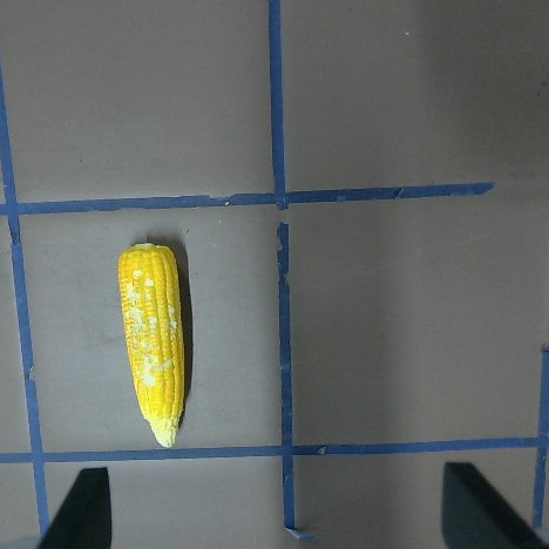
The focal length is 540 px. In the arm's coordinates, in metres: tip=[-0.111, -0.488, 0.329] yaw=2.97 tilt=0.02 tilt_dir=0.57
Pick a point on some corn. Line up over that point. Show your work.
Corn: at (149, 284)
Spot straight below the gripper: (251, 300)
Error right in the picture ≈ -0.084 m
Error up in the picture ≈ 0.022 m
Picture right, in the arm's axes = (cos(yaw), sin(yaw)) = (cos(2.97), sin(2.97)) = (-0.985, 0.171)
Picture up, in the arm's axes = (-sin(yaw), cos(yaw)) = (-0.171, -0.985)
Move = error right * picture right + error up * picture up = -0.084 * (-0.985, 0.171) + 0.022 * (-0.171, -0.985) = (0.079, -0.036) m
New position = tip + move = (-0.111, -0.488) + (0.079, -0.036) = (-0.032, -0.524) m
Length of the move = sqrt(0.079^2 + (-0.036)^2) = 0.087 m
Already lined up (within 0.02 m)? 0.087 >= 0.02, so no
